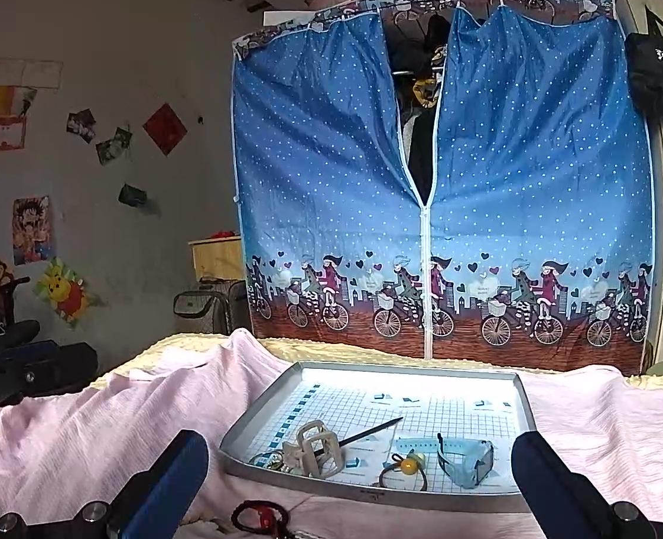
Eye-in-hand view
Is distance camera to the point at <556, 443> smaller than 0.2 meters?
nope
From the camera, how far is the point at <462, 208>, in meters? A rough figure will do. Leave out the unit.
1.05
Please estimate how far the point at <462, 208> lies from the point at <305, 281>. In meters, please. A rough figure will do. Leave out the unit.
0.61
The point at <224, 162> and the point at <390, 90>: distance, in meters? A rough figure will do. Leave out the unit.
2.04
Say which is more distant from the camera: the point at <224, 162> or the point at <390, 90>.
point at <224, 162>
